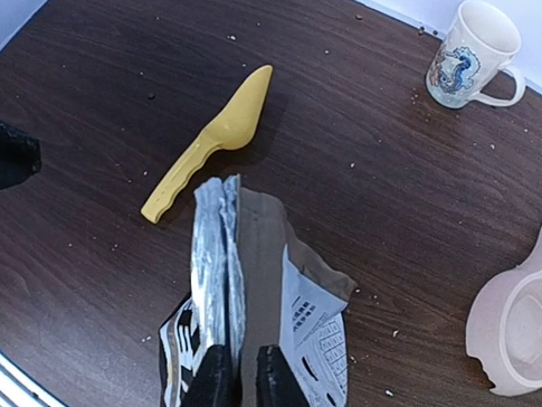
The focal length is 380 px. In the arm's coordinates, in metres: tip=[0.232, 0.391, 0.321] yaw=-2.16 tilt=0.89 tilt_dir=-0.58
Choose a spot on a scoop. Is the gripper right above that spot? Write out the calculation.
Scoop: at (229, 131)
Spot straight below the gripper: (245, 360)
Gap right in the image ≈ -0.017 m
Gap up in the image ≈ 0.225 m
Image right, in the arm's axes = (cos(yaw), sin(yaw)) = (cos(-2.16), sin(-2.16)) = (-0.556, -0.831)
Image up, in the arm's axes = (-sin(yaw), cos(yaw)) = (0.831, -0.556)
Move = gap right × image right + gap up × image up = -0.017 × (-0.556, -0.831) + 0.225 × (0.831, -0.556) = (0.196, -0.111) m
New position = tip + move = (0.232, 0.391) + (0.196, -0.111) = (0.428, 0.280) m
Distance to move = √(0.196² + (-0.111)²) = 0.225 m
Lined up (within 0.02 m)? 0.225 ≥ 0.02, so no
